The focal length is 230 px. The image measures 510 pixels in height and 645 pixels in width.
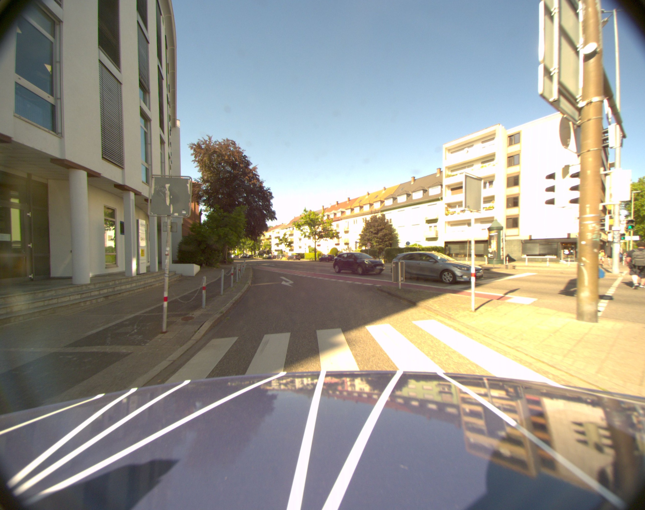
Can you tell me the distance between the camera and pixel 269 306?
7528 millimetres

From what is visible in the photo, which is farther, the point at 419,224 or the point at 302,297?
the point at 419,224

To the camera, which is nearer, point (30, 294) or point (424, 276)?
point (30, 294)

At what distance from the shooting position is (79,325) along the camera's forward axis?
516cm

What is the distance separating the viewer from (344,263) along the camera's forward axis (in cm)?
1609

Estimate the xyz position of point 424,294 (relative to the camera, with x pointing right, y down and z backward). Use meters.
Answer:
(3.51, 1.27, -7.88)

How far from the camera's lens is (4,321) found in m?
4.79

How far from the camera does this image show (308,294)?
926cm

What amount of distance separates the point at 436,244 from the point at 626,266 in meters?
29.8

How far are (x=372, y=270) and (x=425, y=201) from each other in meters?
29.9

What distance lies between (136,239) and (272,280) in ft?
23.8

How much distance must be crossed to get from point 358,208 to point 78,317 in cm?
5198

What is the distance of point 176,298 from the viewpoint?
27.0 feet

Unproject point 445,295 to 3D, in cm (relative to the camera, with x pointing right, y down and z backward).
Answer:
(430, 135, -803)

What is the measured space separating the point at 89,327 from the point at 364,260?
12721 millimetres

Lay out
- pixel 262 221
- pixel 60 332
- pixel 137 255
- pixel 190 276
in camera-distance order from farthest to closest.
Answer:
pixel 262 221 → pixel 190 276 → pixel 137 255 → pixel 60 332

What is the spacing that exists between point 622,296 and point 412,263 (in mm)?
6689

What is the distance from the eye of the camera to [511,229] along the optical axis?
30.9 meters

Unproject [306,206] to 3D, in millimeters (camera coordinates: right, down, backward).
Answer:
(-3490, -10211, -45809)

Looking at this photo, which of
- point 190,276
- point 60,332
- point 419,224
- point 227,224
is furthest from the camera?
point 419,224

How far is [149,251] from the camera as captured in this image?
37.4 feet

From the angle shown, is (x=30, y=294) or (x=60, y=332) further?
(x=30, y=294)

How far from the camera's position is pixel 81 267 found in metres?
6.90
